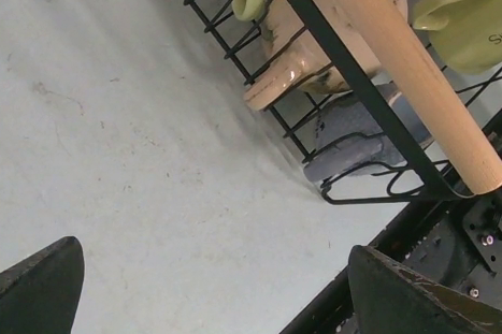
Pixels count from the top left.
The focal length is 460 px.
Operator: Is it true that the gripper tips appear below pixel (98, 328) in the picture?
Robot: No.
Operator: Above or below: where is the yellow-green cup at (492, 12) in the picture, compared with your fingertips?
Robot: The yellow-green cup at (492, 12) appears above the fingertips in the picture.
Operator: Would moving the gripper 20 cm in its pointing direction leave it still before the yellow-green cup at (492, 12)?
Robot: yes
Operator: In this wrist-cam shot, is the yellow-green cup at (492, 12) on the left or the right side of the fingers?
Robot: Going by the photo, right.
